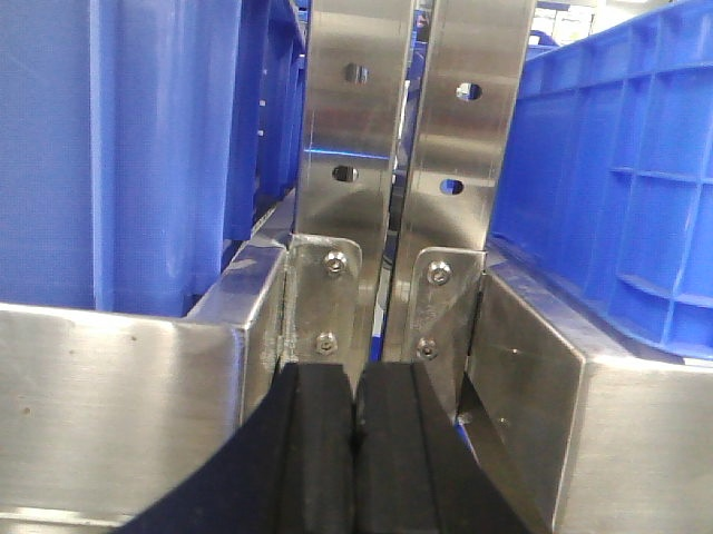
Distance of the surface at (58, 89) relative to the surface at (153, 251)?
0.068 meters.
Distance of the surface at (501, 137) relative to the surface at (613, 283)?
0.095 meters.
Distance of the surface at (218, 175) relative to the surface at (373, 31)?
0.101 meters.
If I'm looking through this camera, how far away is the surface at (58, 89)?
0.194 meters.
Judging by depth only, is the surface at (322, 407) nearer to the viewer than the surface at (501, 137)? Write 1 for yes and 0 for no.
1
Estimate the distance between the camera and the surface at (373, 31).
0.266 meters.
Which has the larger depth value, the surface at (613, 283) or the surface at (153, 251)?
The surface at (613, 283).
